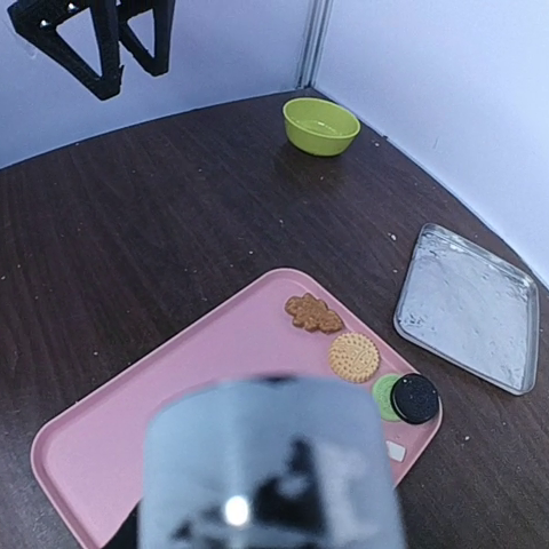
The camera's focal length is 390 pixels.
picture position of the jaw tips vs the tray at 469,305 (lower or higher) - lower
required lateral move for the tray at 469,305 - right
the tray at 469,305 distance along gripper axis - 0.285 m
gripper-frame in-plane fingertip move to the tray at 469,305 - right: 0.263 m; down: 0.107 m
